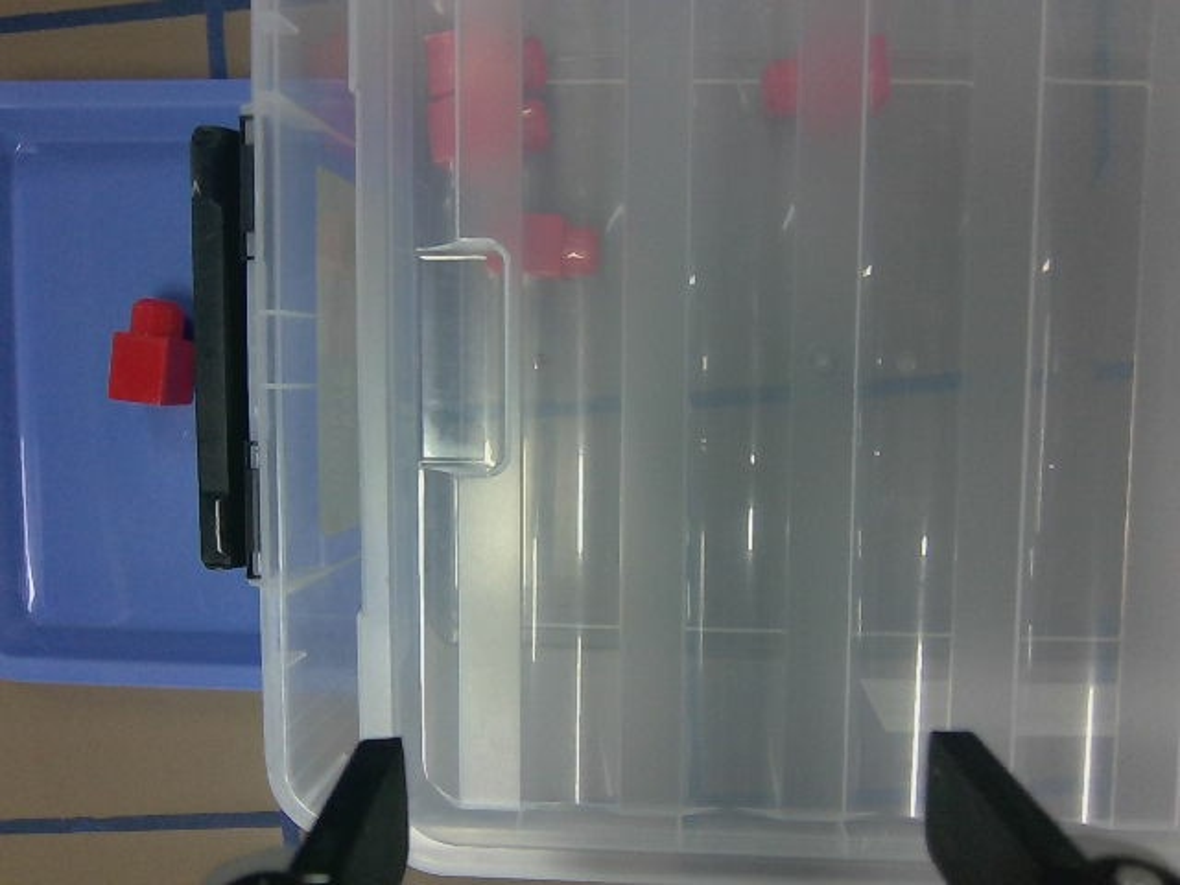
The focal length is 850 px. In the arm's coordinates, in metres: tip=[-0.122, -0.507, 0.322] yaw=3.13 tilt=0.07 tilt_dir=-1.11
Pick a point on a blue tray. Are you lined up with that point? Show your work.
Blue tray: pixel (107, 598)
Going straight down, the gripper lands at: (641, 522)
Gap right in the picture ≈ -0.309 m
Gap up in the picture ≈ -0.041 m
Picture right, in the arm's axes = (cos(yaw), sin(yaw)) = (cos(3.13), sin(3.13)) = (-1.000, 0.012)
Picture up, in the arm's axes = (-sin(yaw), cos(yaw)) = (-0.012, -1.000)
Move = gap right × picture right + gap up × picture up = -0.309 × (-1.000, 0.012) + (-0.041) × (-0.012, -1.000) = (0.309, 0.037) m
Target = tip + move = (-0.122, -0.507) + (0.309, 0.037) = (0.187, -0.470) m
Distance to move = √(0.309² + 0.037²) = 0.311 m
Lined up (within 0.02 m)? 0.311 ≥ 0.02, so no
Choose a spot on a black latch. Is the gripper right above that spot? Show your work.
Black latch: pixel (224, 157)
Going straight down, the gripper lands at: (641, 522)
Gap right in the picture ≈ -0.158 m
Gap up in the picture ≈ 0.163 m
Picture right, in the arm's axes = (cos(yaw), sin(yaw)) = (cos(3.13), sin(3.13)) = (-1.000, 0.012)
Picture up, in the arm's axes = (-sin(yaw), cos(yaw)) = (-0.012, -1.000)
Move = gap right × picture right + gap up × picture up = -0.158 × (-1.000, 0.012) + 0.163 × (-0.012, -1.000) = (0.156, -0.165) m
Target = tip + move = (-0.122, -0.507) + (0.156, -0.165) = (0.034, -0.672) m
Distance to move = √(0.156² + (-0.165)²) = 0.227 m
Lined up (within 0.02 m)? 0.227 ≥ 0.02, so no
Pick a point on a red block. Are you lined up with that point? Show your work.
Red block: pixel (153, 358)
Going straight down, the gripper lands at: (641, 522)
Gap right in the picture ≈ -0.254 m
Gap up in the picture ≈ 0.095 m
Picture right, in the arm's axes = (cos(yaw), sin(yaw)) = (cos(3.13), sin(3.13)) = (-1.000, 0.012)
Picture up, in the arm's axes = (-sin(yaw), cos(yaw)) = (-0.012, -1.000)
Move = gap right × picture right + gap up × picture up = -0.254 × (-1.000, 0.012) + 0.095 × (-0.012, -1.000) = (0.253, -0.098) m
Target = tip + move = (-0.122, -0.507) + (0.253, -0.098) = (0.131, -0.605) m
Distance to move = √(0.253² + (-0.098)²) = 0.271 m
Lined up (within 0.02 m)? 0.271 ≥ 0.02, so no
